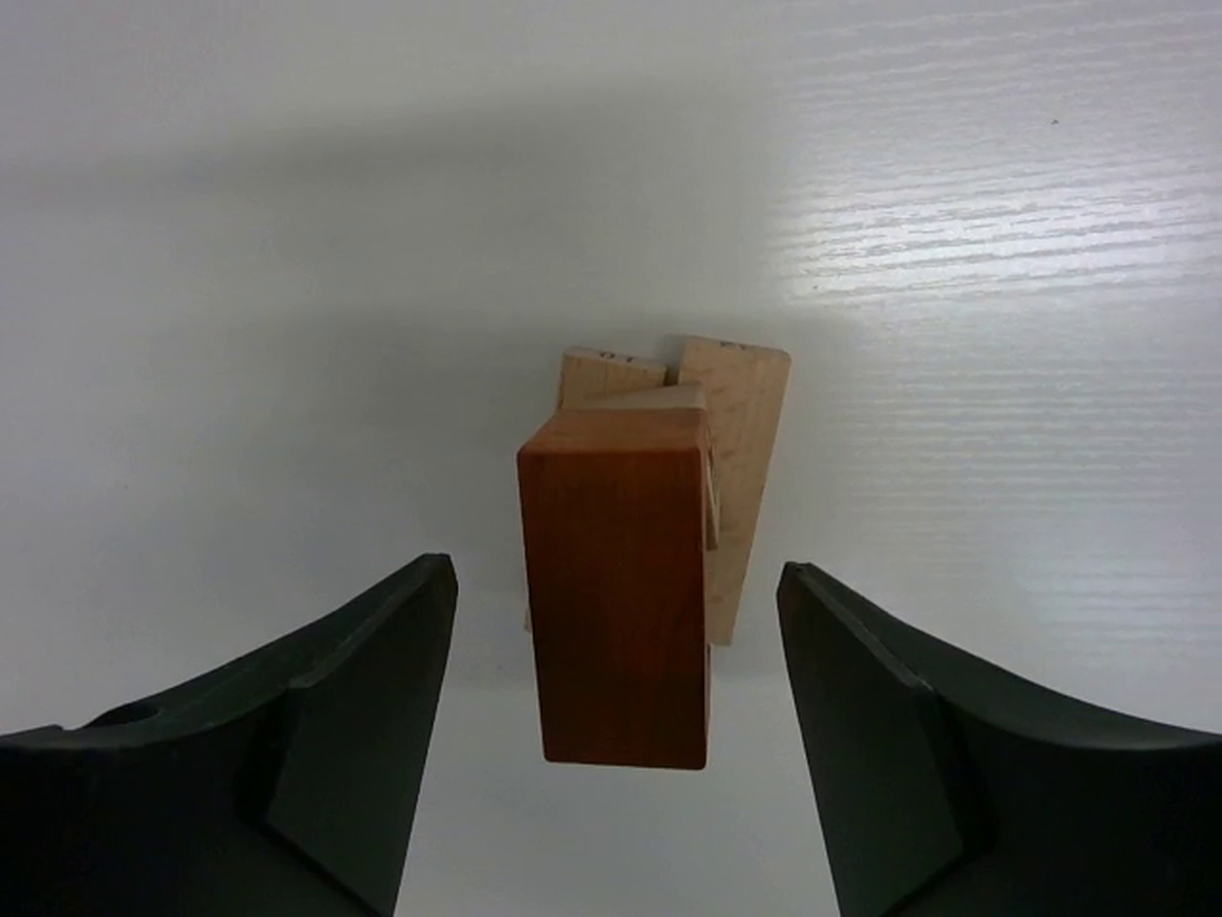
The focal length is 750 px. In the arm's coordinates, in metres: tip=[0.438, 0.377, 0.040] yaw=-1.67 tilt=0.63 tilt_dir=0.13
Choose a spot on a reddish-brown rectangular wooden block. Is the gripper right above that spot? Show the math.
Reddish-brown rectangular wooden block: pixel (608, 478)
Going straight down, the gripper lands at: (610, 576)
Offset right in the image ≈ 0.004 m
Offset up in the image ≈ 0.027 m
Image right, in the arm's axes = (cos(yaw), sin(yaw)) = (cos(-1.67), sin(-1.67)) = (-0.099, -0.995)
Image up, in the arm's axes = (-sin(yaw), cos(yaw)) = (0.995, -0.099)
Move = offset right × image right + offset up × image up = 0.004 × (-0.099, -0.995) + 0.027 × (0.995, -0.099) = (0.026, -0.007) m
Target = tip + move = (0.438, 0.377) + (0.026, -0.007) = (0.464, 0.370) m
Length of the move = √(0.026² + (-0.007)²) = 0.027 m
Lined up (within 0.02 m)? 0.027 ≥ 0.02, so no
